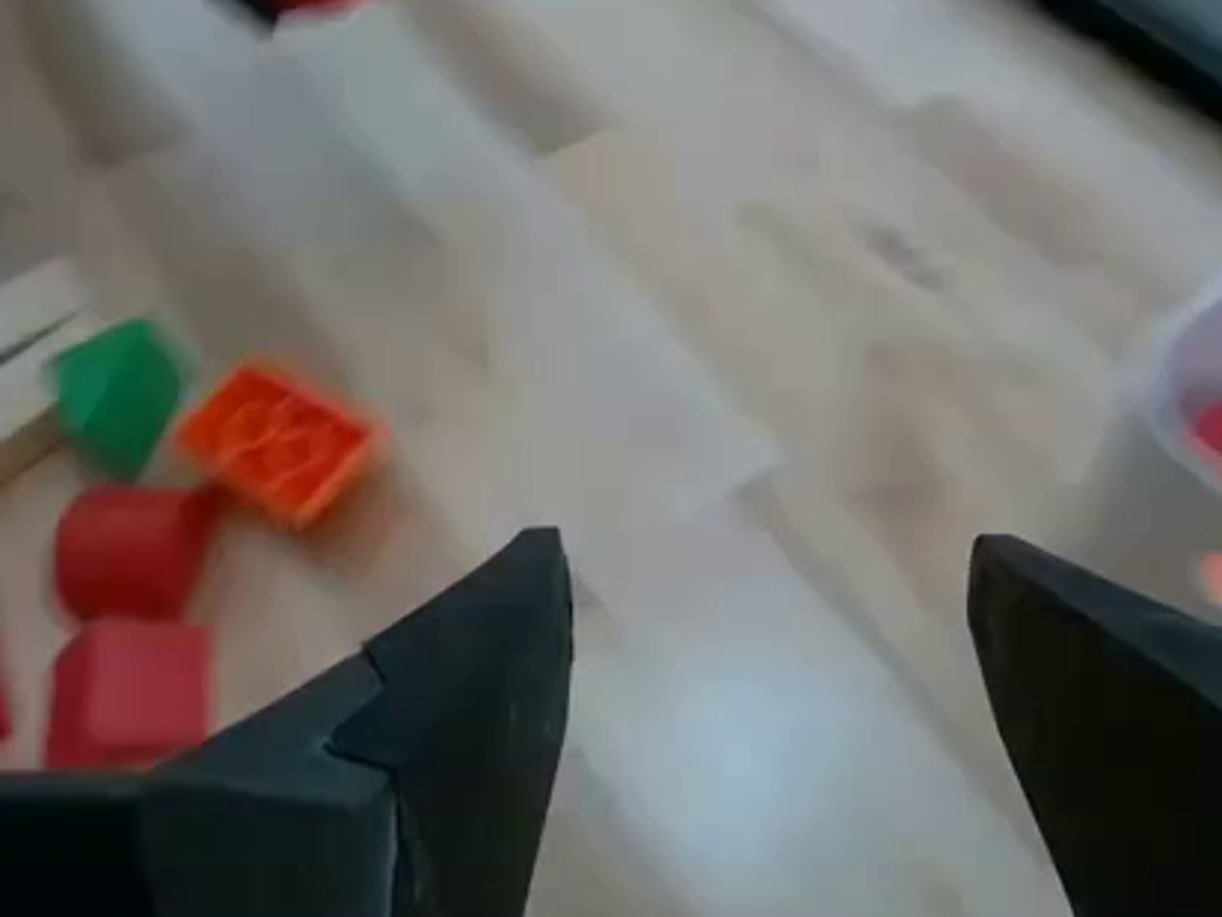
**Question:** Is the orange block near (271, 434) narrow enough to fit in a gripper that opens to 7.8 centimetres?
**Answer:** yes

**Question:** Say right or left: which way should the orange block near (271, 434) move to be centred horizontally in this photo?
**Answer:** right

